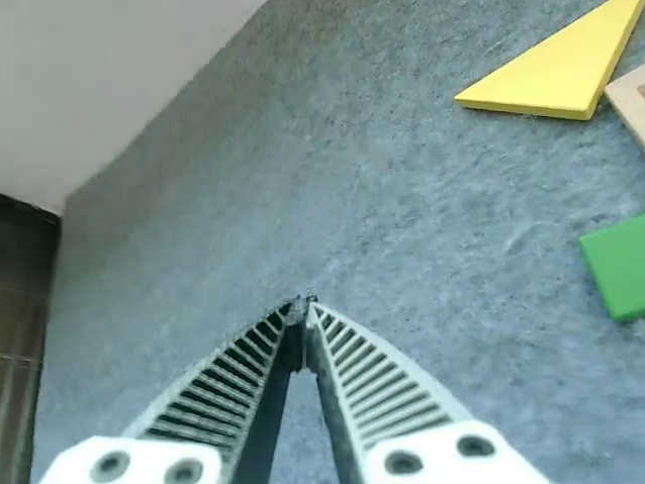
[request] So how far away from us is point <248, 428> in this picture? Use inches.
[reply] Depth: 3.3 in.
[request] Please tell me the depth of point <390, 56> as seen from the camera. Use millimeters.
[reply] I'd say 297 mm.
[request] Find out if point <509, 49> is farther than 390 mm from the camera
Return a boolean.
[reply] False
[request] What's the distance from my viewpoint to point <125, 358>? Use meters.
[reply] About 0.383 m from the camera.
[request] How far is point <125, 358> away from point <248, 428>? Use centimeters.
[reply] approx 34.2 cm
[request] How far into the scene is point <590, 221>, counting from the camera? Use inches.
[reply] Somewhere near 7.4 in.
